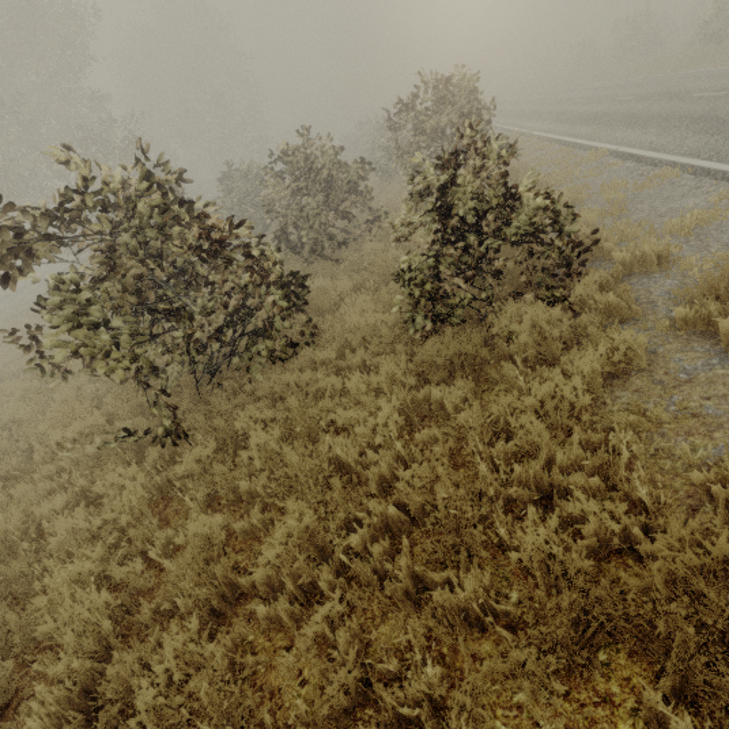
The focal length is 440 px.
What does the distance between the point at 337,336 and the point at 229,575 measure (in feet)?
12.3

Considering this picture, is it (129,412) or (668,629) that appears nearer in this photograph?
(668,629)

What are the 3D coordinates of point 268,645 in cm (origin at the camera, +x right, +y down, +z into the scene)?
(-74, 215, 342)

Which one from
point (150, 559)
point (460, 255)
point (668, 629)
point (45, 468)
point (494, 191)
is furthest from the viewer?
point (45, 468)

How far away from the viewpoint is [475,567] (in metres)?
3.07

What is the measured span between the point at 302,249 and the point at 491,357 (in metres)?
9.13

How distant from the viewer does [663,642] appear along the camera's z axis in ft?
7.68

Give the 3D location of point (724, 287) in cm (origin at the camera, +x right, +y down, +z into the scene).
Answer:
(350, -75, 423)

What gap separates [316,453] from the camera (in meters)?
4.48

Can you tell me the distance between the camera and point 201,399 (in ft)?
22.6

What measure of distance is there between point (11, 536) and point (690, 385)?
717cm

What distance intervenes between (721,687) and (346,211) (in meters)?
11.4

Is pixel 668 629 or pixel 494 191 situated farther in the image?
pixel 494 191

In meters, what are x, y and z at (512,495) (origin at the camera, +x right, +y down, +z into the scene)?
(1.21, 1.07, 3.63)

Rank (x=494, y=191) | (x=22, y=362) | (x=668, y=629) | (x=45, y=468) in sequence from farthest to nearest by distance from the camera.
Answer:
(x=22, y=362), (x=45, y=468), (x=494, y=191), (x=668, y=629)

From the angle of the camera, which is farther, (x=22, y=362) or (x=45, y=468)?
(x=22, y=362)

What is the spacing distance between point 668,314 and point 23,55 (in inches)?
1167

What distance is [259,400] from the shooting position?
6.73 meters

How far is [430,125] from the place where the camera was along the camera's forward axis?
451 inches

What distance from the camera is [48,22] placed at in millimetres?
21903

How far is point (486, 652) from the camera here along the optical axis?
2.88m
